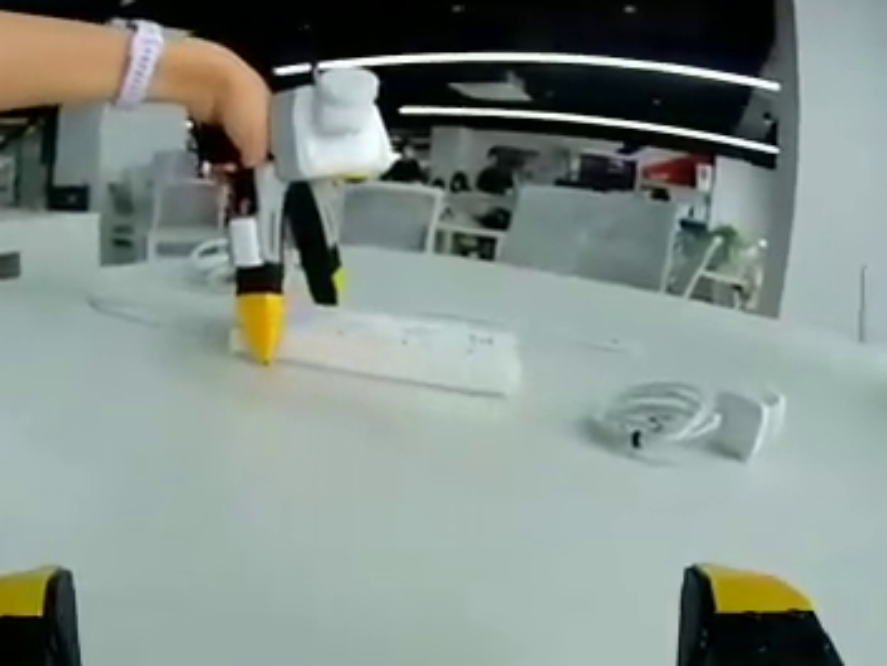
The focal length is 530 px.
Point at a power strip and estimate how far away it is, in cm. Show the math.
Pixel: (451, 355)
Edge pixels: (286, 330), (519, 365)
Span in the image = √((519 − 286)² + (365 − 330)²) = 236 px
True span ≈ 16.1 cm
Depth = focal length × true span / span in the image = 530 × 16.1 / 236 = 36.2 cm
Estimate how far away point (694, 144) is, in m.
3.637
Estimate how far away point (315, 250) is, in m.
0.421
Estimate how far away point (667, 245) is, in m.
1.100
